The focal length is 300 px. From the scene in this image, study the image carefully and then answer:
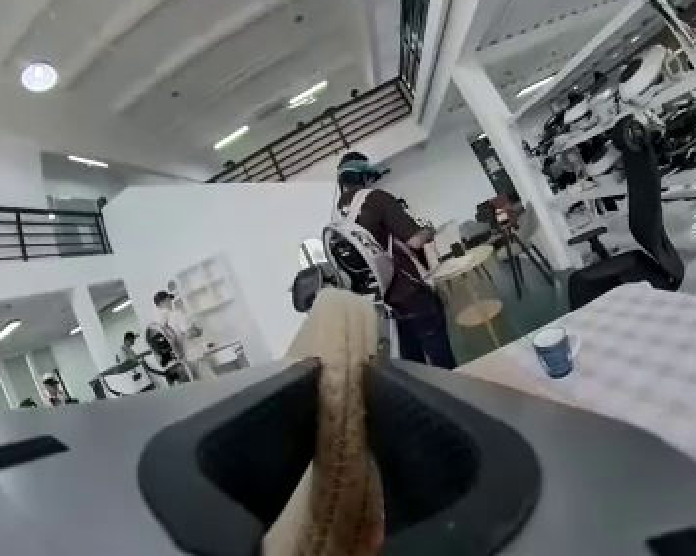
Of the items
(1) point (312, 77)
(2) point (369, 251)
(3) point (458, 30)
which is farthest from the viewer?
(1) point (312, 77)

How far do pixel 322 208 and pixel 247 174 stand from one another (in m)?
2.43

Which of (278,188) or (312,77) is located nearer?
(278,188)

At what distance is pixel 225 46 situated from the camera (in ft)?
15.08

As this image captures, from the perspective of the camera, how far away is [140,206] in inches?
154.77

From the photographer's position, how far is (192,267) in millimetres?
3886

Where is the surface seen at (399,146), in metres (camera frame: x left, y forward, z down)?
(-0.902, 4.754, -2.239)

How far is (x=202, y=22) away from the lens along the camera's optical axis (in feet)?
12.51

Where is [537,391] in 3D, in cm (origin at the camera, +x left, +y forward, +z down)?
(-40.8, 59.5, 26.4)

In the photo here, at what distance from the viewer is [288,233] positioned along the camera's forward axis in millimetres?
3794

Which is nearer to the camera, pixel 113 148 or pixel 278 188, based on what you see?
pixel 278 188

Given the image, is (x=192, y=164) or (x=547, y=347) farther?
(x=192, y=164)

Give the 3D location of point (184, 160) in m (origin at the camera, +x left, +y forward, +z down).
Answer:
(4.403, 6.897, -2.960)

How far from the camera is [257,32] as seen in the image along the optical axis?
457.3 cm

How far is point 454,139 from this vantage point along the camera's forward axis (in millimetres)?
5343

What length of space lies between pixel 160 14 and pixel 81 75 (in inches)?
76.19

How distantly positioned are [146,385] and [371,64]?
25.640ft

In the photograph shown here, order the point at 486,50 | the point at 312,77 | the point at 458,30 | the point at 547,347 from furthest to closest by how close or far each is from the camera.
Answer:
the point at 312,77 > the point at 486,50 > the point at 458,30 > the point at 547,347

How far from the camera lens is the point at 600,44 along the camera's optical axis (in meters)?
0.96

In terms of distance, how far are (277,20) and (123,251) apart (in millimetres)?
5249

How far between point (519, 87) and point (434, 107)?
2.22 m

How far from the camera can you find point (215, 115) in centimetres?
655.2

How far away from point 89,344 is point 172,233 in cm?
206.6
